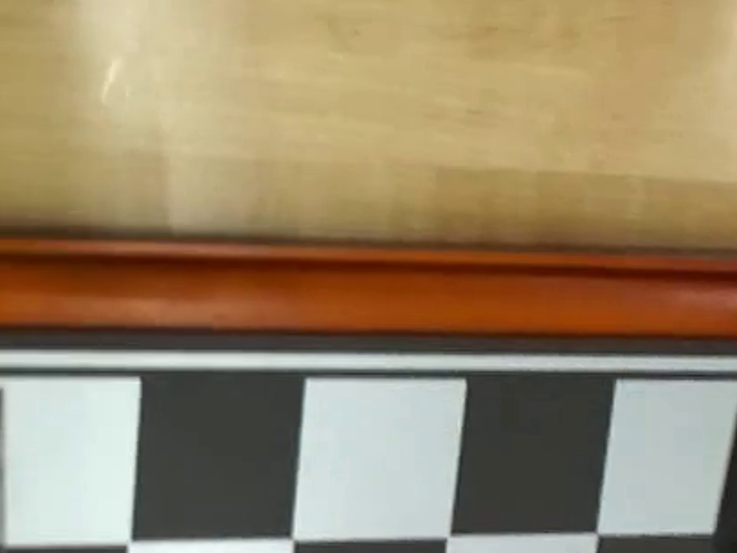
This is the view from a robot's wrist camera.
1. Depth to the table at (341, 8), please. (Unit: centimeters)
32.0
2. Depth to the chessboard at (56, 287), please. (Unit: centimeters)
29.0
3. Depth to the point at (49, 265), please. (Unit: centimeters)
28.9
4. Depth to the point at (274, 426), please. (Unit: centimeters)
31.0
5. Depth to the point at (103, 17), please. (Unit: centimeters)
29.9
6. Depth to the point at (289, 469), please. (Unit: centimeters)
31.3
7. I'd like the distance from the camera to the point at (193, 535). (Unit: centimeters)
30.7
